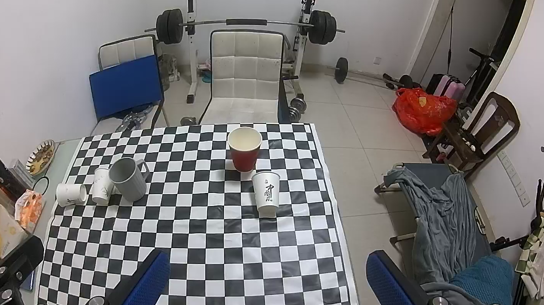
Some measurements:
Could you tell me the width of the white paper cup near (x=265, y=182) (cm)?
6.1 cm
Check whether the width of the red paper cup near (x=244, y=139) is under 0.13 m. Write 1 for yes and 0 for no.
1
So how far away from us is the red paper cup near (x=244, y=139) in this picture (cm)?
62.4 cm
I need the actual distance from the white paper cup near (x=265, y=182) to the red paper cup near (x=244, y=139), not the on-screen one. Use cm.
13.0 cm
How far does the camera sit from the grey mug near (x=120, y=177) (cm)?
57.7 cm
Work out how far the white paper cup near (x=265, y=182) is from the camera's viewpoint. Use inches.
23.9 in
